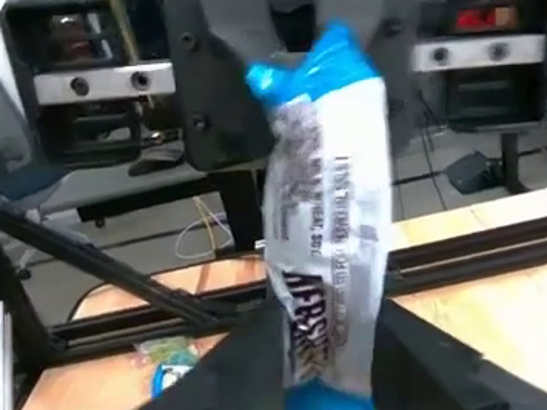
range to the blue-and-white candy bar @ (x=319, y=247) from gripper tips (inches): 0.8
